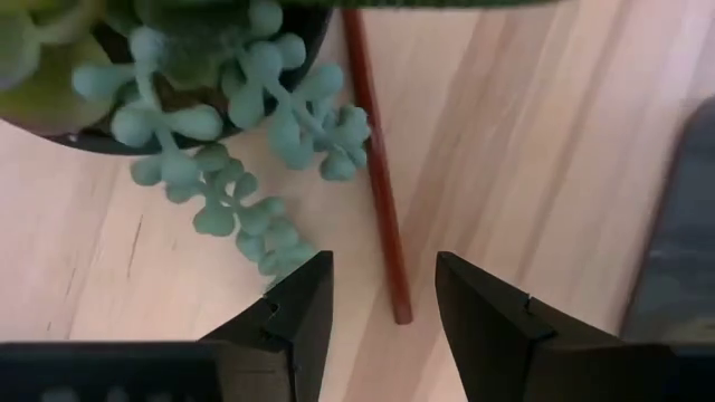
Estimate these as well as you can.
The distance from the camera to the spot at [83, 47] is 6.9 cm.
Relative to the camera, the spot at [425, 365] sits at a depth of 14.5 cm.
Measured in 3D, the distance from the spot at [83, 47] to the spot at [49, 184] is 10.1 cm.
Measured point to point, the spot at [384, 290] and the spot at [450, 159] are 5.7 cm apart.
